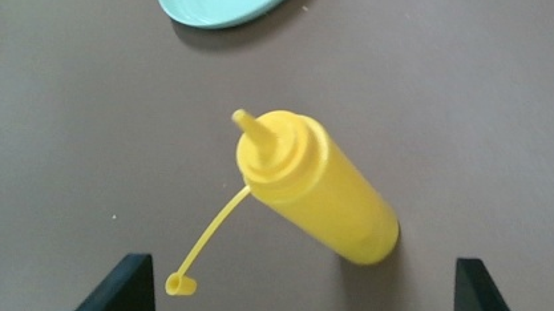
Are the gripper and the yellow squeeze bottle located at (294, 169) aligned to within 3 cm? yep
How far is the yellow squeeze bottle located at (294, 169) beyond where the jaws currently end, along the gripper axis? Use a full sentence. The axial distance from the jaws to the yellow squeeze bottle located at (294, 169) is 7.3 cm.
